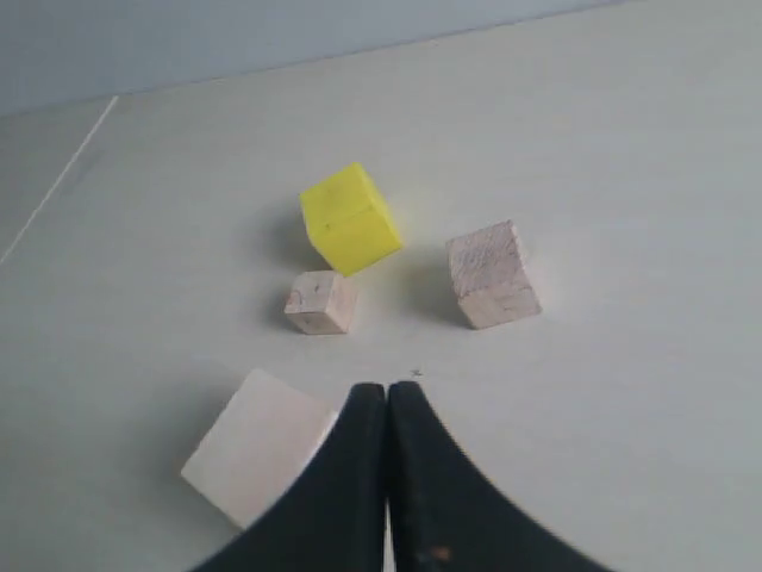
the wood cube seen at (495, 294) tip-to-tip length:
7 centimetres.
